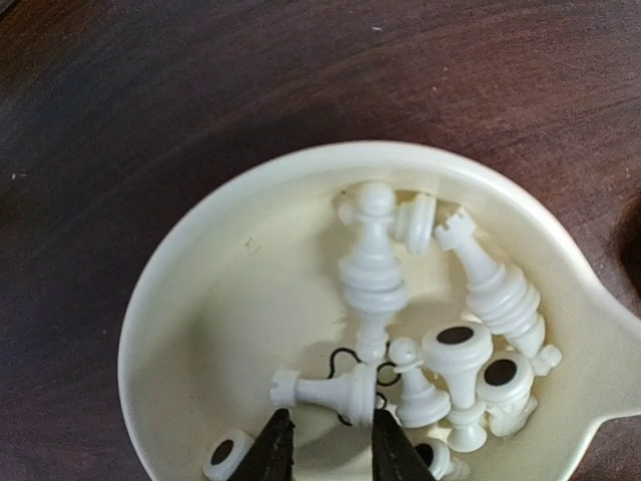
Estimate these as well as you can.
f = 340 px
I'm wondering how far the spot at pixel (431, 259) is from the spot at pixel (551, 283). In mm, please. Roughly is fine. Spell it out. Thirty-two millimetres
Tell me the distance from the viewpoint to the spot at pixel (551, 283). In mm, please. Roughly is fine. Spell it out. Sixty-nine millimetres
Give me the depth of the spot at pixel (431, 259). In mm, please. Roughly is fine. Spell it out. Eighty-seven millimetres
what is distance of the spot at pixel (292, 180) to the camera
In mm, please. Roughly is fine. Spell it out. Sixty-seven millimetres
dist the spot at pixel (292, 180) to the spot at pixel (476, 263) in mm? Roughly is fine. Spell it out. Forty-nine millimetres
